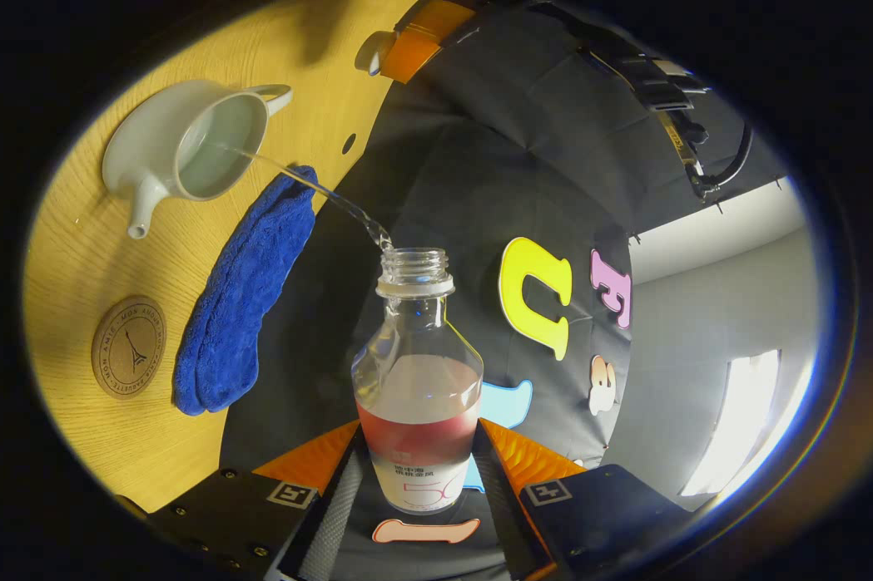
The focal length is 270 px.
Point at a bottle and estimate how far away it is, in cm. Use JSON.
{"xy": [418, 364], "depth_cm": 10.1}
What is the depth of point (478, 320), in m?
0.60
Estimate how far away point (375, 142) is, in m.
0.65
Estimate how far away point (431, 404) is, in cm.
9.7
